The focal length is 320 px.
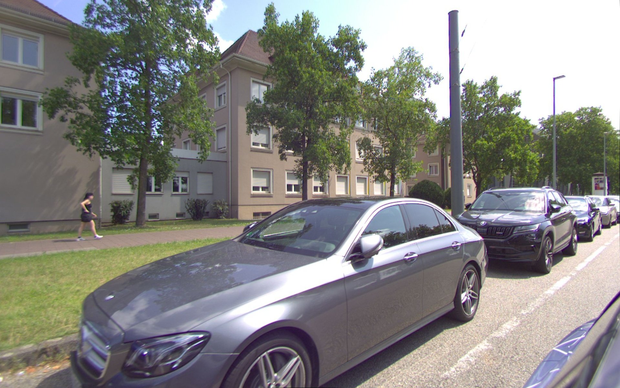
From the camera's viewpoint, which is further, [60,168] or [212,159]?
[212,159]

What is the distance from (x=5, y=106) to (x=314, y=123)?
17.4 metres

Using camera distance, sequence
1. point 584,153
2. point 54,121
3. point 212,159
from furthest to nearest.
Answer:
point 584,153 → point 212,159 → point 54,121

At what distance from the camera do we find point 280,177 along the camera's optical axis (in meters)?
27.7

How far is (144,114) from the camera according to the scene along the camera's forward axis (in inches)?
579

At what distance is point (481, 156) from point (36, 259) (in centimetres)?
4461

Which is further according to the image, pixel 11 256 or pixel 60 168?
pixel 60 168

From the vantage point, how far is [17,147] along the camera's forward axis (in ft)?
50.1

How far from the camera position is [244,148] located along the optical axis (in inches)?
997

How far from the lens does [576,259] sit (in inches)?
287

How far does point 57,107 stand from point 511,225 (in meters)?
16.7

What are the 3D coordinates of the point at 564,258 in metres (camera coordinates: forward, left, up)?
(7.39, -5.96, -1.52)

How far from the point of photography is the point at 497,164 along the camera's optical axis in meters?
37.6

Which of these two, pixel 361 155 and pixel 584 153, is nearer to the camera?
pixel 361 155

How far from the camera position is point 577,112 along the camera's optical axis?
62.1 m

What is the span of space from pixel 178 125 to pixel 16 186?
847 centimetres

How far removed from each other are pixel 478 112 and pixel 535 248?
1580 inches

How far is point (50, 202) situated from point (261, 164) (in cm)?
1404

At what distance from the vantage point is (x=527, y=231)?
233 inches

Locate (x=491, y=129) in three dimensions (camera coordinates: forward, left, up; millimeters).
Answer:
(38614, -22400, 7060)

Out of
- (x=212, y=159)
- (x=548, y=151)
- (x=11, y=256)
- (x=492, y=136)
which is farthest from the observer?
(x=548, y=151)

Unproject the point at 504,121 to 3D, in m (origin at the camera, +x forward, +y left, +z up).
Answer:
(39.94, -24.71, 8.26)

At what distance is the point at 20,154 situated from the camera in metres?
15.4
